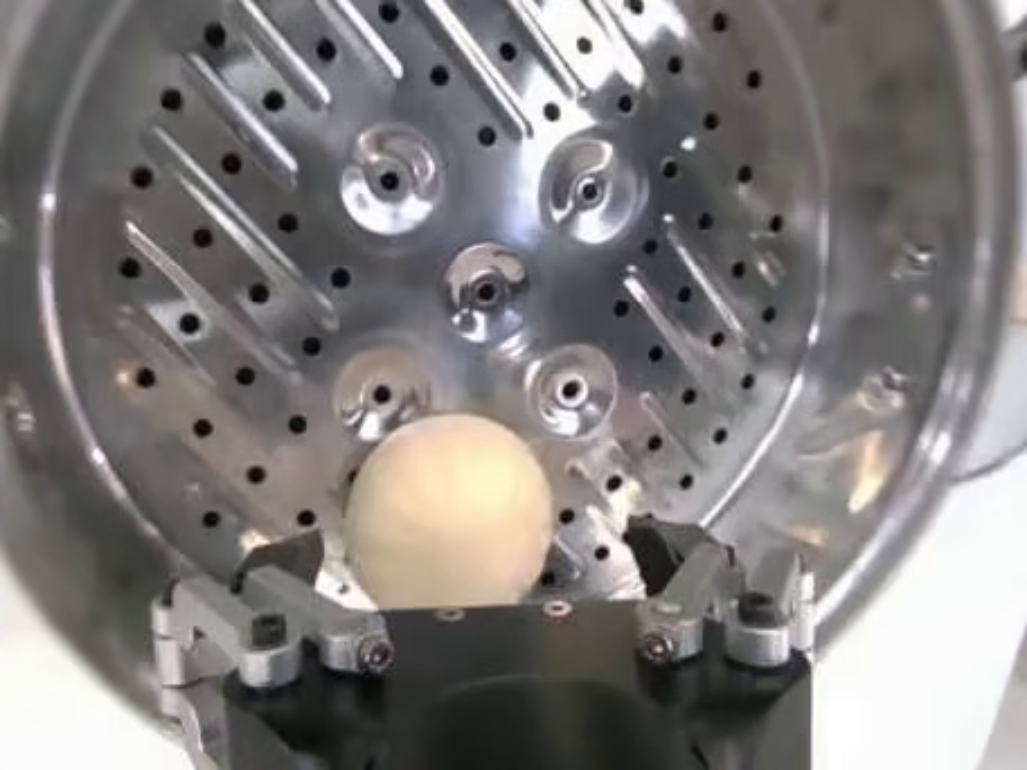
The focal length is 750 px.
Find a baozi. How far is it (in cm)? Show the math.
Position in the image: (442, 505)
Endpoints: (347, 509), (550, 509)
Span in the image = 550 − 347 = 203 px
True span ≈ 6.8 cm
Distance = focal length × true span ÷ span in the image = 750 × 6.8 ÷ 203 = 25.1 cm
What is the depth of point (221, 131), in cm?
22.7
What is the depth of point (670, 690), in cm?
13.8
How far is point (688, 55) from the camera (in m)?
0.258
